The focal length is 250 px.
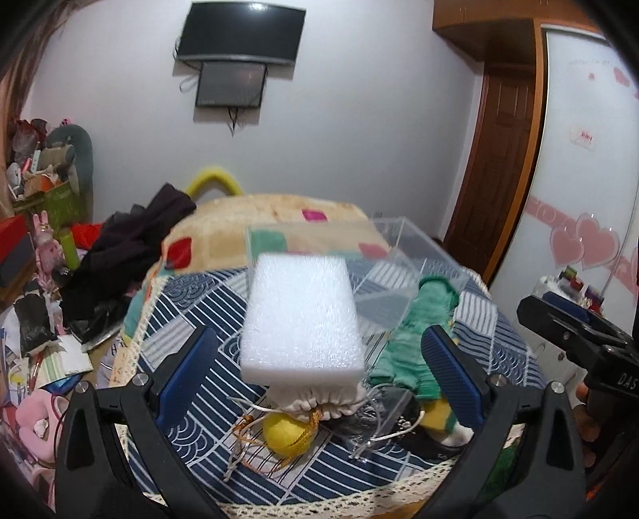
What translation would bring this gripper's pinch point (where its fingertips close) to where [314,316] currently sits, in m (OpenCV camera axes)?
(-0.004, 0.005, 0.035)

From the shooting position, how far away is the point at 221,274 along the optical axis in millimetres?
335

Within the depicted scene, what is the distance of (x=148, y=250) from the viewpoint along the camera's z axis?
23.68 inches

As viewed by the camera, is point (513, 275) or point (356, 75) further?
point (356, 75)

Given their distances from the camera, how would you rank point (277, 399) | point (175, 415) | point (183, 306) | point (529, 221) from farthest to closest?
point (529, 221), point (183, 306), point (277, 399), point (175, 415)

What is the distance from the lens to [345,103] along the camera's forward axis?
143.1cm

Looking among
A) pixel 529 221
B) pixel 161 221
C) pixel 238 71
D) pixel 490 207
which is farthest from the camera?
pixel 490 207

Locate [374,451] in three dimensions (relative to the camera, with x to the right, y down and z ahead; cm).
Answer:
(4.8, 17.0, 16.2)

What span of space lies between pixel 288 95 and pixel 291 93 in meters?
0.025

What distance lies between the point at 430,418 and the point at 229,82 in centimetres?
158.7

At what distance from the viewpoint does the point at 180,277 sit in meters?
0.321

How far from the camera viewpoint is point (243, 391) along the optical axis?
20.4cm

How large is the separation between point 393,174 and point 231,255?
1646 millimetres

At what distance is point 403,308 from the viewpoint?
0.856 feet

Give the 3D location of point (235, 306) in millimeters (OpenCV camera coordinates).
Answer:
(-107, 61, 290)

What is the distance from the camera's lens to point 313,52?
1.169 metres

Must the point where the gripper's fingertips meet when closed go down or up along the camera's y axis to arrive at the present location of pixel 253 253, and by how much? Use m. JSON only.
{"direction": "up", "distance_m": 0.040}

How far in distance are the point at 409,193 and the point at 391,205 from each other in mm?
208

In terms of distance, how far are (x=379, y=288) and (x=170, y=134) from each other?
1.520 metres

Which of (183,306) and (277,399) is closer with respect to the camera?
(277,399)

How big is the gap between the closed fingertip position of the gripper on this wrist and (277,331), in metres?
0.036

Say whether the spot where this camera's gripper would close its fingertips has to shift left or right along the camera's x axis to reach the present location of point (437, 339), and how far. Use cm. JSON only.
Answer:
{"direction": "right", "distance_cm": 5.2}

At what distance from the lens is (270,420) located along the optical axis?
15.2 centimetres

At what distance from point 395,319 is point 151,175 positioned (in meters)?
1.628

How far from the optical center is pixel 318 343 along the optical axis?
14.7 cm

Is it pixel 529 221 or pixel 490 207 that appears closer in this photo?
pixel 529 221

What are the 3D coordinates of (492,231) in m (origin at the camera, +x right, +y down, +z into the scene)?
(1.479, -0.228, 1.727)
